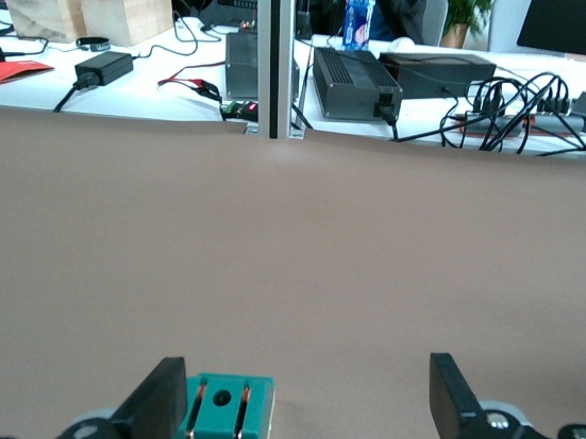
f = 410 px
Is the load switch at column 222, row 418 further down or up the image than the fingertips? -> down
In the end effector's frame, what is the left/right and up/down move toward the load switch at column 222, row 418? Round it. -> 4 centimeters to the left; 4 centimeters down
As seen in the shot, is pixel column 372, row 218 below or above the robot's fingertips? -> above
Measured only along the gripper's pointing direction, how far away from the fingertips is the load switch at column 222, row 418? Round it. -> 2 centimeters
